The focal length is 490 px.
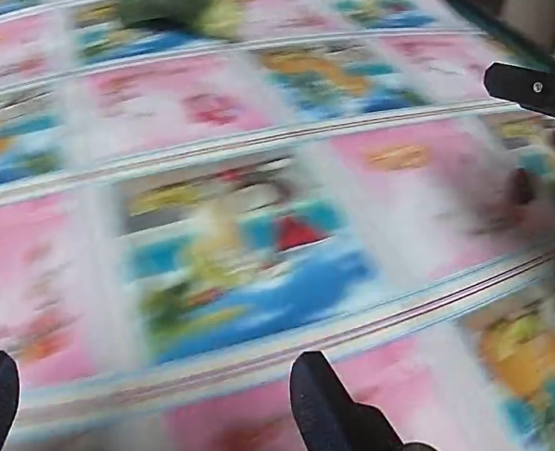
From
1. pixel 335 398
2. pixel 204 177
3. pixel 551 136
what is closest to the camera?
pixel 335 398

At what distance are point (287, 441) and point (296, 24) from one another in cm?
40.7

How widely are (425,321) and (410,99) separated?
0.688 ft

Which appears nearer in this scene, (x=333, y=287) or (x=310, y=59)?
(x=333, y=287)

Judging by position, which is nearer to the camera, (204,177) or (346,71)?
(204,177)

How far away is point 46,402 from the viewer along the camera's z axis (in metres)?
0.178

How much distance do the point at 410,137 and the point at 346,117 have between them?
4.9 cm

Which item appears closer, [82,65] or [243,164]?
[243,164]

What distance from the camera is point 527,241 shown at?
277 millimetres

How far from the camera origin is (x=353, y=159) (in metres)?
0.312

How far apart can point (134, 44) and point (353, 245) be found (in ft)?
0.949

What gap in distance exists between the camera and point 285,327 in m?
0.220

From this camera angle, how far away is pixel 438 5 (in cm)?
56.1

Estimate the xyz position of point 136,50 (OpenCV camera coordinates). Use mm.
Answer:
(-121, -158, 407)

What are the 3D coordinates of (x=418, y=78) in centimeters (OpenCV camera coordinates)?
(12.9, -12.7, 40.9)

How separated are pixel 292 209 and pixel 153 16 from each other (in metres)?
0.261

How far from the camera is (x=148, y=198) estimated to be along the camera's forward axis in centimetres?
27.0

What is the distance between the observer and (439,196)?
29.7cm

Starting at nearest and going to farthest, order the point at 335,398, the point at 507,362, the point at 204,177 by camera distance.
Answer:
the point at 335,398 → the point at 507,362 → the point at 204,177

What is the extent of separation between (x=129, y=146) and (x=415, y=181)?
18.5cm

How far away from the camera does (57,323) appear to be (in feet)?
0.675

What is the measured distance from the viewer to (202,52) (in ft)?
1.338

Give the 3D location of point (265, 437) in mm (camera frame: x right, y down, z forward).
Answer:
(-2, 83, 181)
